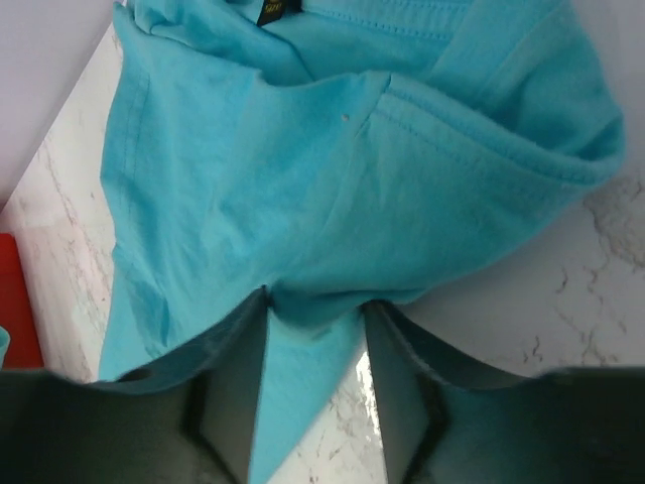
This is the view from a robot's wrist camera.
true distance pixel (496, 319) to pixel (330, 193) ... 6.8 cm
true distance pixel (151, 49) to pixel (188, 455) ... 19.0 cm
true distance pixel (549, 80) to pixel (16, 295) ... 70.5 cm
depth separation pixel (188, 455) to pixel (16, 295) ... 51.3 cm
